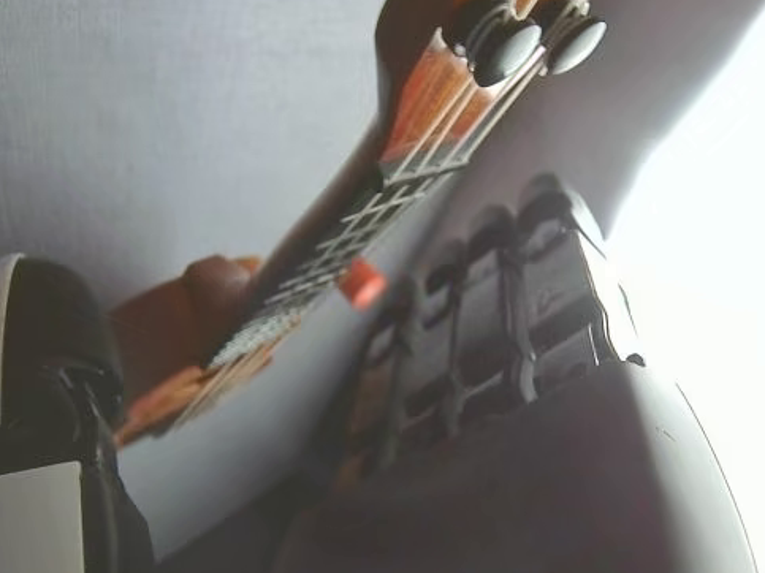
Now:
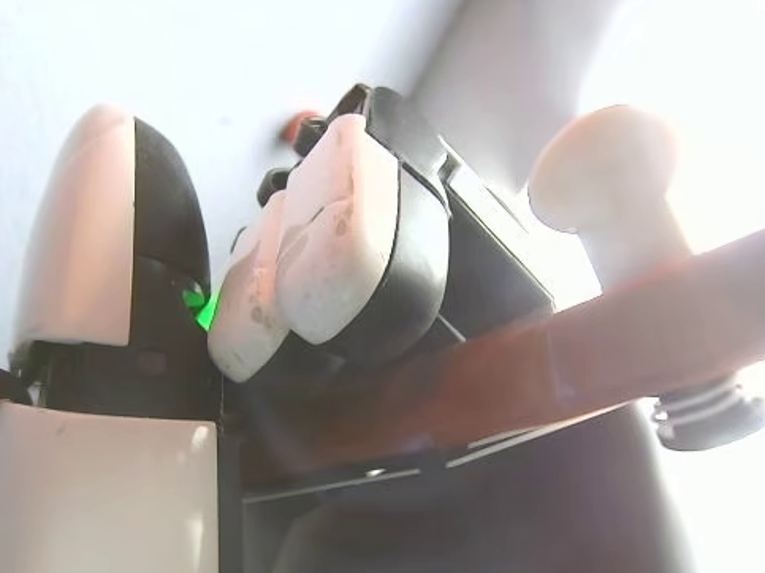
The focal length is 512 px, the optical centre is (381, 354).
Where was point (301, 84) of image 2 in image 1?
hidden
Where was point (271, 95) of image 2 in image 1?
hidden
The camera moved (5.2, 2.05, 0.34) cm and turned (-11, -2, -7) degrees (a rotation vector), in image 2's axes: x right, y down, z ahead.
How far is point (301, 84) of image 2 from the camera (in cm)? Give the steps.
Match in image 1: hidden, so can't triangulate
Depth by eye ≈ 32.1 cm
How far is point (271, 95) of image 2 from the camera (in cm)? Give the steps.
Match in image 1: hidden, so can't triangulate
Depth by eye ≈ 31.4 cm
